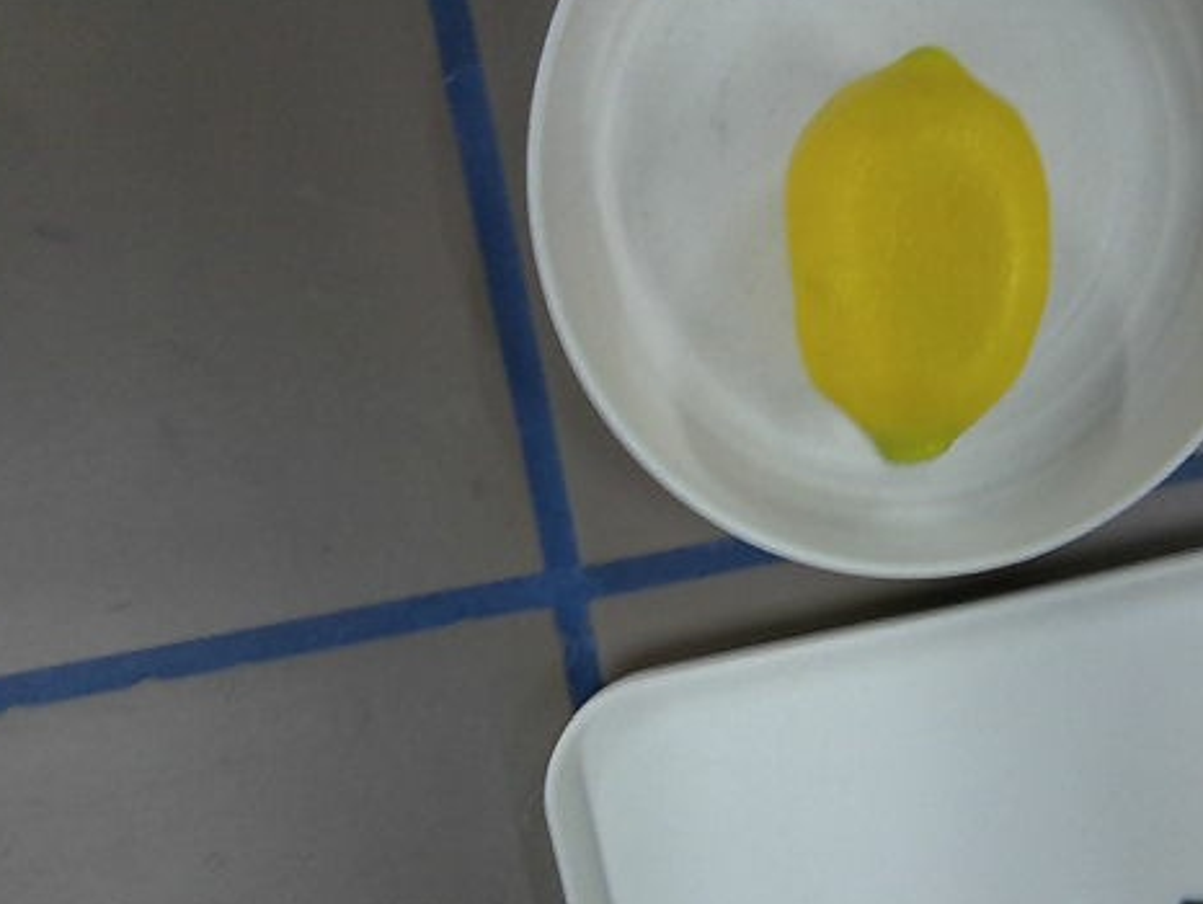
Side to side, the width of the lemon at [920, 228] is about 56 millimeters.
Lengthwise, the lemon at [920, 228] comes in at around 89 millimeters.
